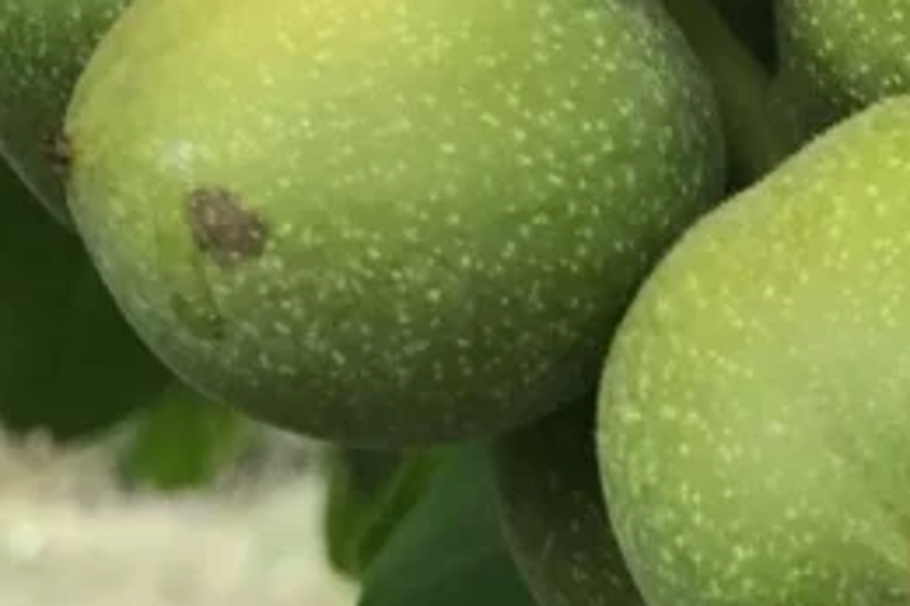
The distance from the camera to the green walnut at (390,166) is two hundred eighty-eight millimetres.
